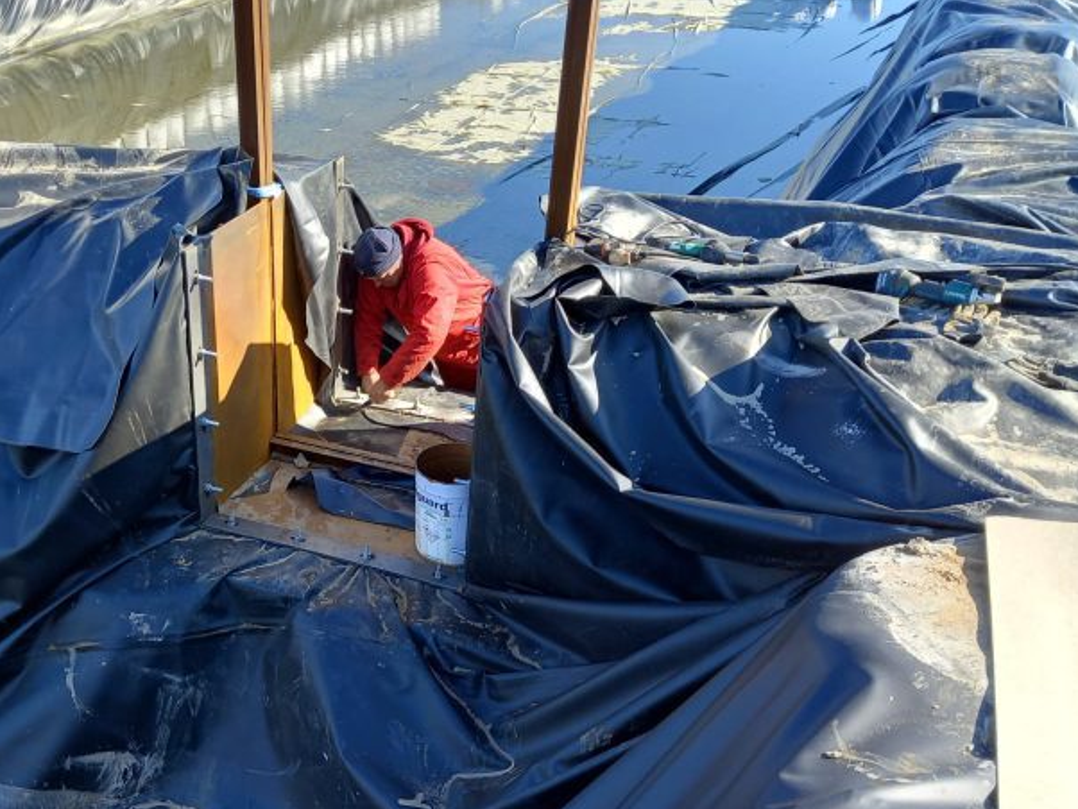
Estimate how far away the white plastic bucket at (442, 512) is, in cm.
264.8
